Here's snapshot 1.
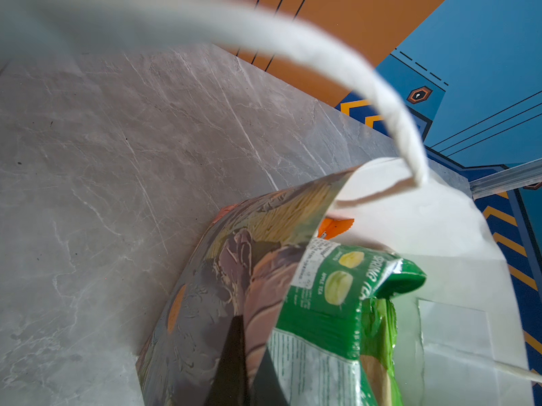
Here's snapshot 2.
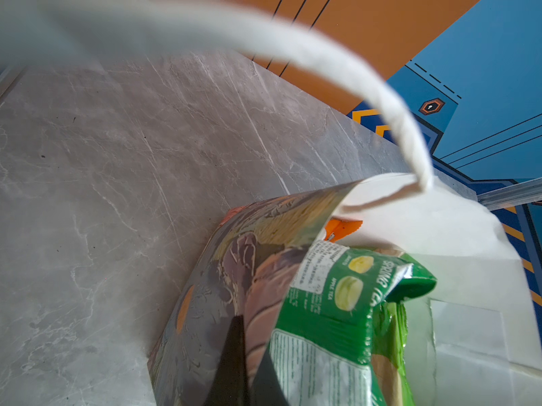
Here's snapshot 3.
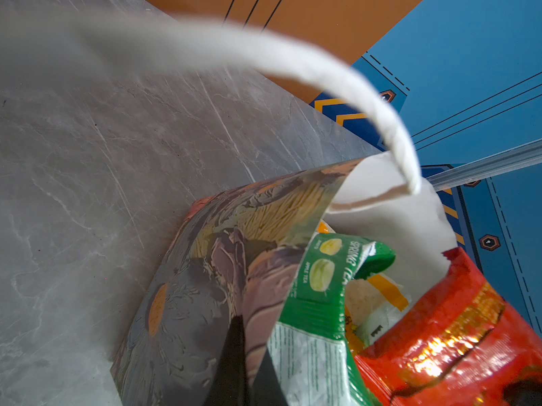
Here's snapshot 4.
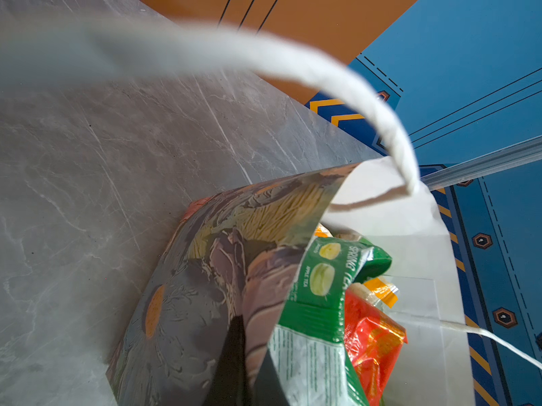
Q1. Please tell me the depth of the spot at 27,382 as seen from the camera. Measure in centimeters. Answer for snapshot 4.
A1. 19.8

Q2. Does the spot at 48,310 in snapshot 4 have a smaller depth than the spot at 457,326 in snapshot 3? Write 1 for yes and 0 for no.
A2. 0

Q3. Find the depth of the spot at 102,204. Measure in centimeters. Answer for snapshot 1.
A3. 28.5

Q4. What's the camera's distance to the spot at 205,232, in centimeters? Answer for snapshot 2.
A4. 33.7

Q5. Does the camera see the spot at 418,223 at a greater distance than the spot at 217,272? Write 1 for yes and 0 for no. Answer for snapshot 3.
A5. 1

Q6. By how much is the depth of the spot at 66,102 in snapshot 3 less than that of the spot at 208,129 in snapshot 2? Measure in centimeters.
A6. 11.6

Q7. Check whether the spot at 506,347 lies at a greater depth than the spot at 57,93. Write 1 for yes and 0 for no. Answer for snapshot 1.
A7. 0

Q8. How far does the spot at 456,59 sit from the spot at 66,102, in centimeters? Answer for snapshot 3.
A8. 72.9

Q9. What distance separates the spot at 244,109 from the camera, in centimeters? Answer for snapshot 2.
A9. 44.6

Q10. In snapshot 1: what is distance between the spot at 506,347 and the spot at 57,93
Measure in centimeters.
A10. 55.3

